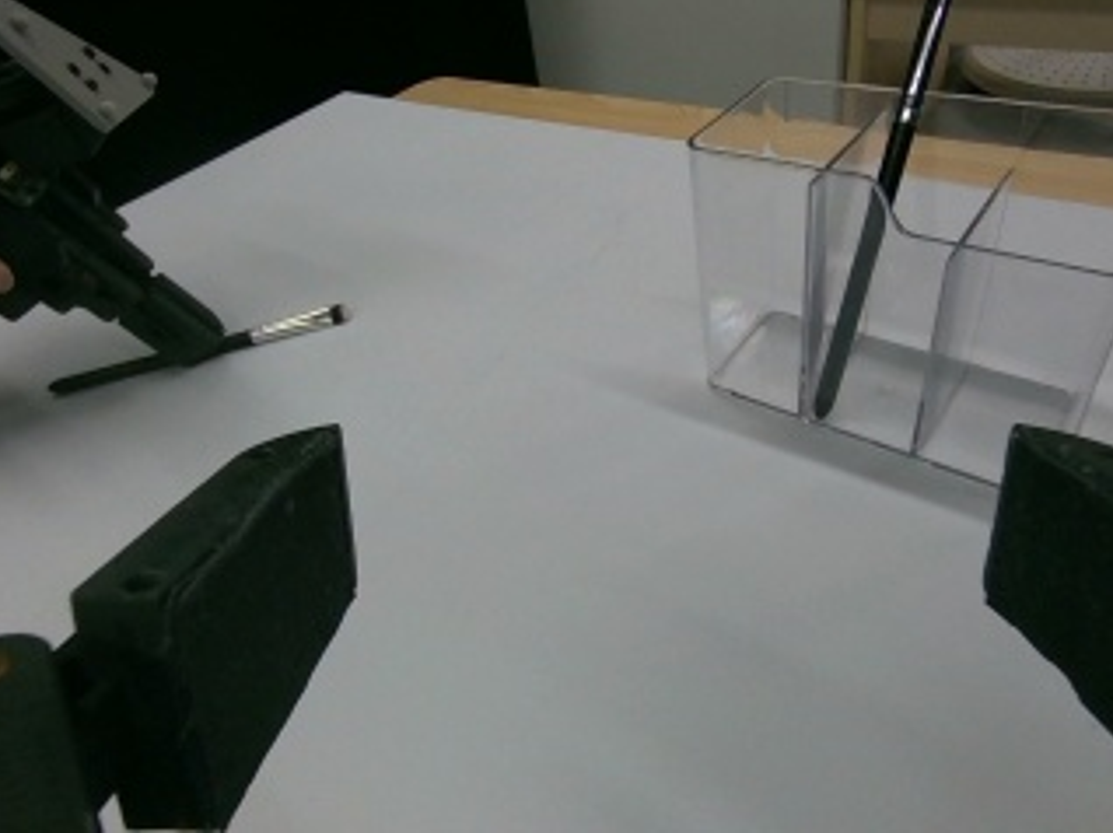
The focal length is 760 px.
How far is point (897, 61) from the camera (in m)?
1.530
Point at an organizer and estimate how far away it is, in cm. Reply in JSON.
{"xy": [1020, 218], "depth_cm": 24.3}
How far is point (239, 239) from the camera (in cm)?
46.8
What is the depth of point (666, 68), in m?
1.618
